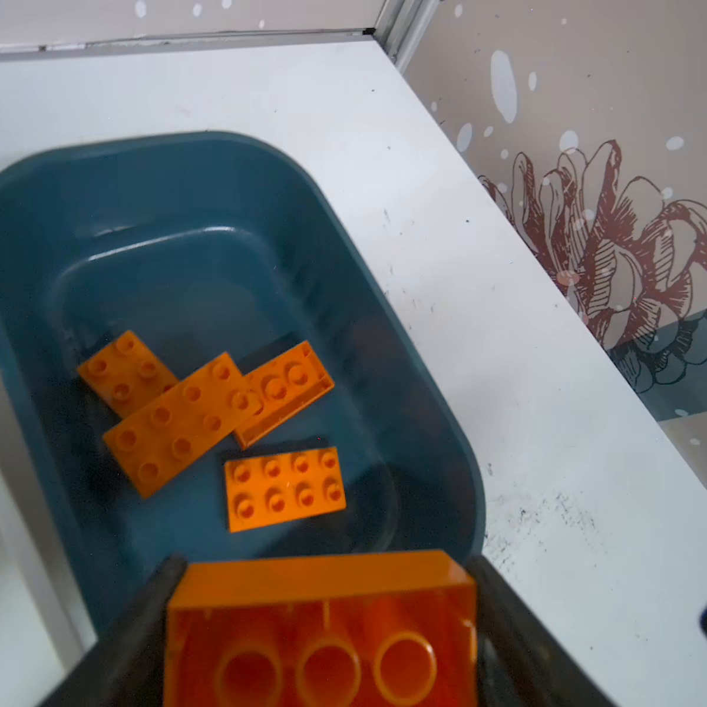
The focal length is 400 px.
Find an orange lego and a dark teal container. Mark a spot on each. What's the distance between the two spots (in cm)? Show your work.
Orange lego: at (320, 612), depth ≈ 7.7 cm
Dark teal container: at (34, 201), depth ≈ 17.7 cm
Gap across the image ≈ 16.8 cm
Depth gap = 17.7 − 7.7 = 10.0 cm
Distance = √(gap across the image² + depth gap²) = √(16.8² + 10.0²) = 19.6 cm
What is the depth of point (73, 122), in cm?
26.3
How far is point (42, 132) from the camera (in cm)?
25.2
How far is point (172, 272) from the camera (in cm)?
24.2
